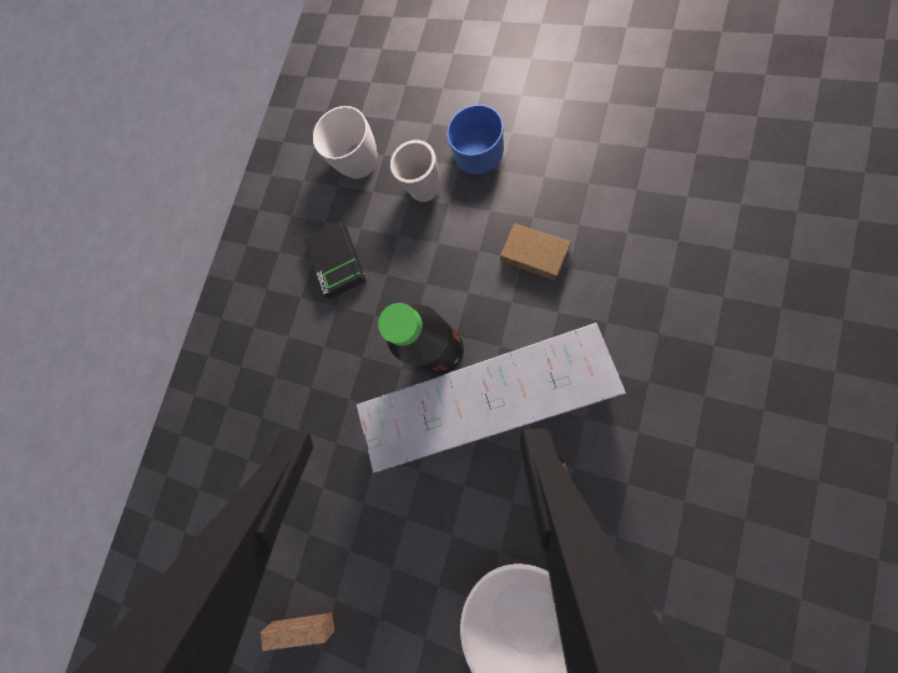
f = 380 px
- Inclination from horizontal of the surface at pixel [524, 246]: 0°
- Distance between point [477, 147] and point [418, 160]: 0.072 meters
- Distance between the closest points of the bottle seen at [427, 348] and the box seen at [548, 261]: 0.094 meters
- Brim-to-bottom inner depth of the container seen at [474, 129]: 0.031 meters
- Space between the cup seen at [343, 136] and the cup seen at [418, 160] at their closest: 0.040 meters
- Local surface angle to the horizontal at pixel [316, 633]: 1°
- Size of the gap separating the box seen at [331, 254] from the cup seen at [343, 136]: 0.058 meters
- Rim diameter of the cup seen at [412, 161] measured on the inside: 0.043 meters
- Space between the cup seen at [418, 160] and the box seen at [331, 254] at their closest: 0.085 meters
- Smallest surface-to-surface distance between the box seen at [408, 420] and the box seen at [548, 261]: 0.066 meters
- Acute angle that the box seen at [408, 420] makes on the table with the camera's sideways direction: 18°
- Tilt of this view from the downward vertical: 15°
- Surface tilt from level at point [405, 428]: 0°
